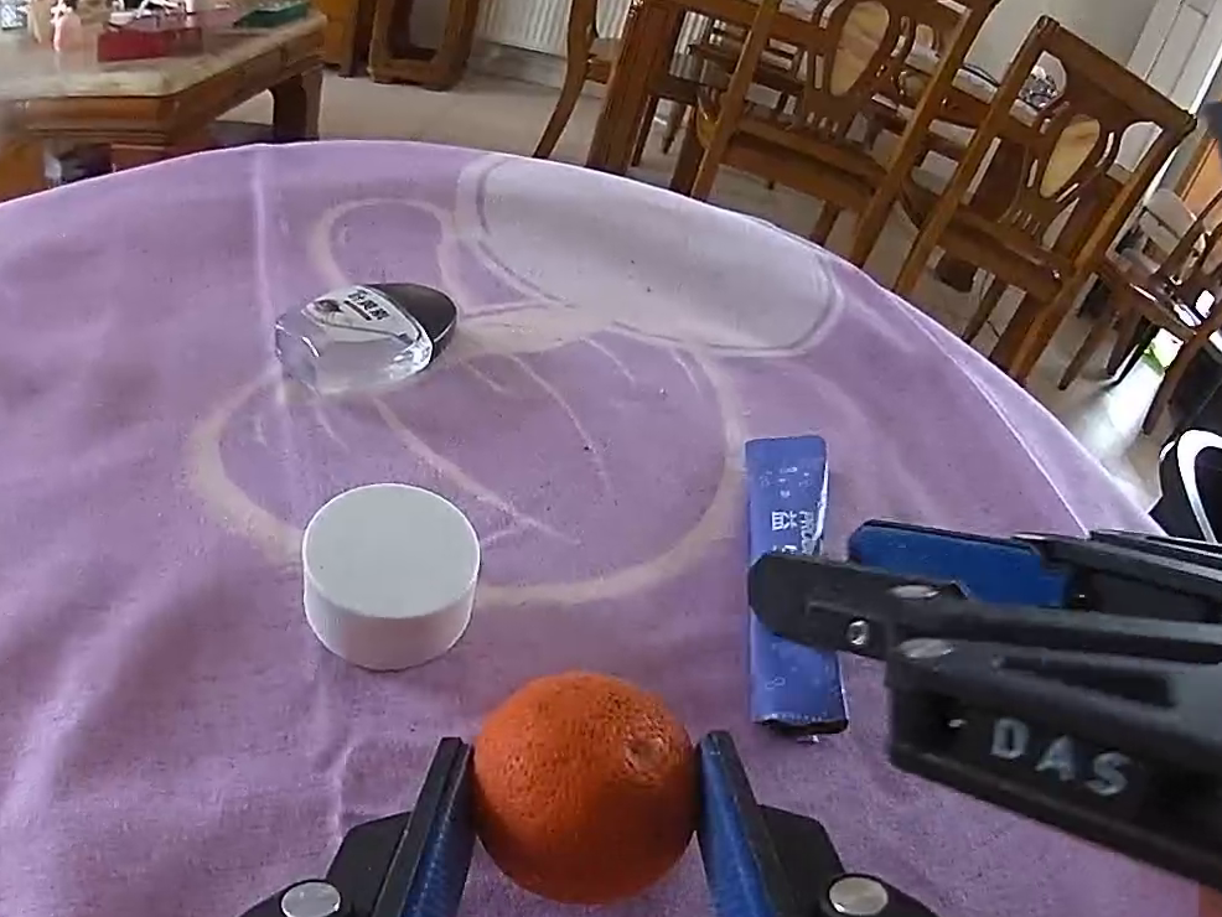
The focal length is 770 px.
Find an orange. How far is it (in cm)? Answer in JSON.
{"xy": [583, 787], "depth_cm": 10.6}
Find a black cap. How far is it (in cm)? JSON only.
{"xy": [424, 311], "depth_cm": 20.8}
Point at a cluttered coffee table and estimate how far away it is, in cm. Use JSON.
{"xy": [109, 78], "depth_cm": 107.0}
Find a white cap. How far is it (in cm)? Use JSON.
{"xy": [391, 592], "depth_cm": 14.1}
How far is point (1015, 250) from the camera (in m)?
1.512
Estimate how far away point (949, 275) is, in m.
2.386
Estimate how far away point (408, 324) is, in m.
0.202
